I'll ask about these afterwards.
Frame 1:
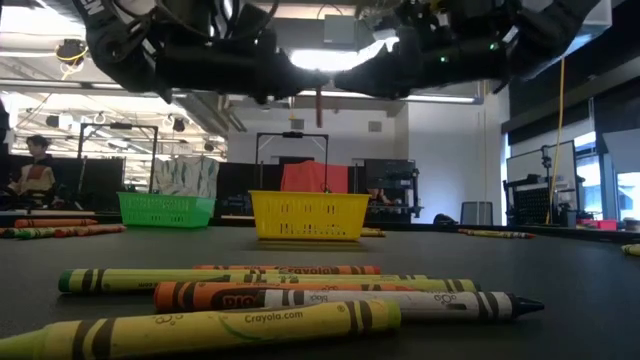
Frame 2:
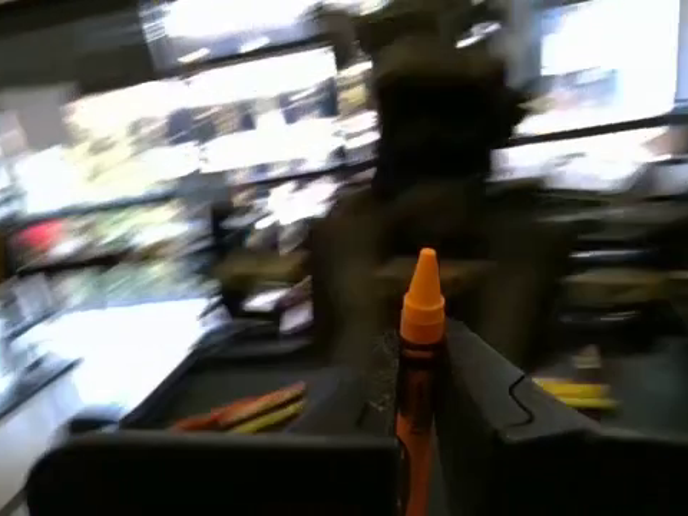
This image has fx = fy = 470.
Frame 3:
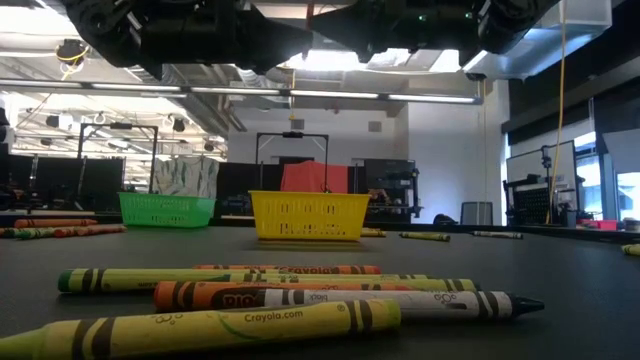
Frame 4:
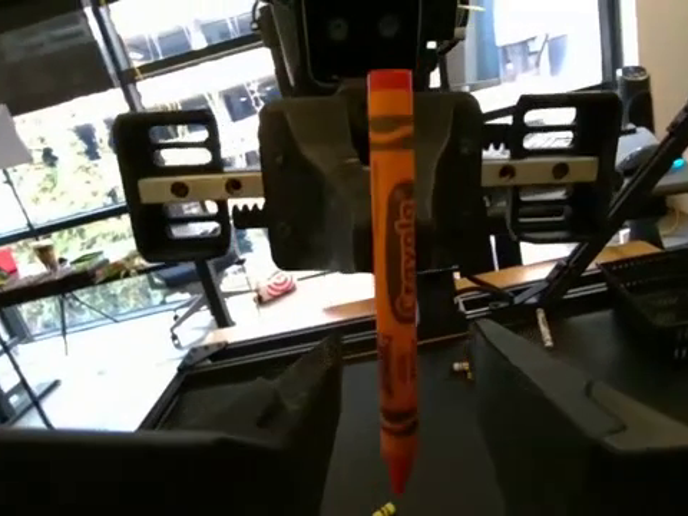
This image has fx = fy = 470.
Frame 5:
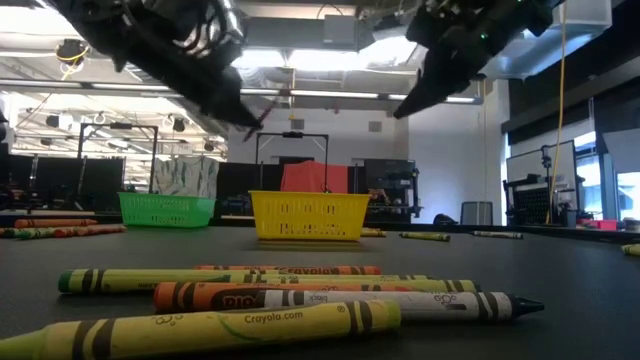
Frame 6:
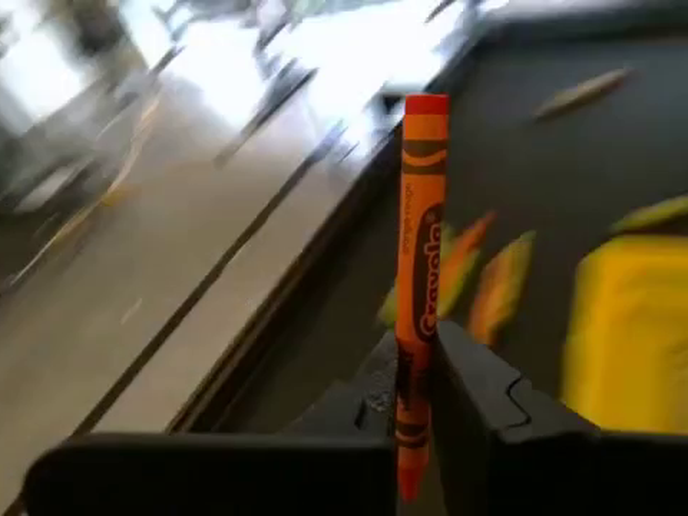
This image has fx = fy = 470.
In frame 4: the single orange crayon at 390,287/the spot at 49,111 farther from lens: The spot at 49,111.
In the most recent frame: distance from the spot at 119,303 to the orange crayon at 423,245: 5.9 feet.
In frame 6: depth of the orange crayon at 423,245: 0.3 feet.
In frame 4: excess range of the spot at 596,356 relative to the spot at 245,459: 1.4 feet.
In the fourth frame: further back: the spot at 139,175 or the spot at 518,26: The spot at 518,26.
